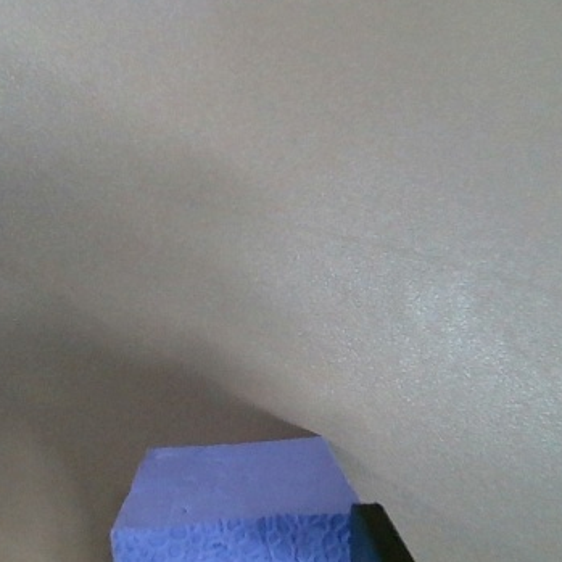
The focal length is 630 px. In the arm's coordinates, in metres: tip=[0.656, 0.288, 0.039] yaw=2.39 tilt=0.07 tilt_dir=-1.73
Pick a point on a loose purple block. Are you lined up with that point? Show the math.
Loose purple block: at (239, 553)
Spot straight below the gripper: (169, 516)
Gap right in the picture ≈ 0.018 m
Gap up in the picture ≈ -0.001 m
Picture right, in the arm's axes = (cos(yaw), sin(yaw)) = (cos(2.39), sin(2.39)) = (-0.731, 0.683)
Picture up, in the arm's axes = (-sin(yaw), cos(yaw)) = (-0.683, -0.731)
Move = gap right × picture right + gap up × picture up = 0.018 × (-0.731, 0.683) + (-0.001) × (-0.683, -0.731) = (-0.012, 0.013) m
New position = tip + move = (0.656, 0.288) + (-0.012, 0.013) = (0.644, 0.301) m
Distance to move = √((-0.012)² + 0.013²) = 0.018 m
Lined up (within 0.02 m)? 0.018 < 0.02, so yes
